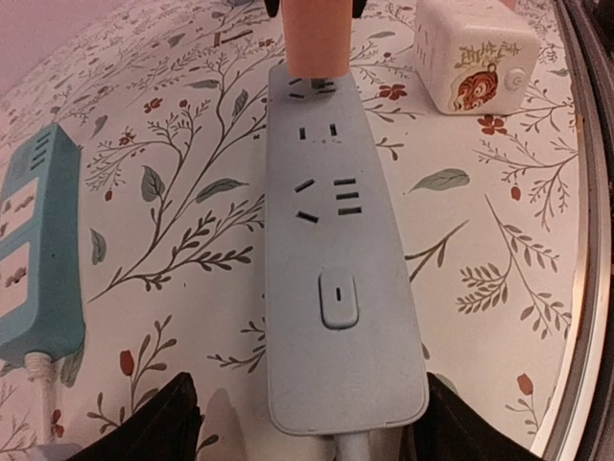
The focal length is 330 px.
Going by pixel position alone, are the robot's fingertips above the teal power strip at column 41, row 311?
No

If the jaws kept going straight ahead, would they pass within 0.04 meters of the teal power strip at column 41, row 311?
No

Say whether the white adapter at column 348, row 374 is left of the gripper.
No

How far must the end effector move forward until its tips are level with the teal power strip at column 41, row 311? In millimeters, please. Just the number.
14

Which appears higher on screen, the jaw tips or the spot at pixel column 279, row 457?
The jaw tips

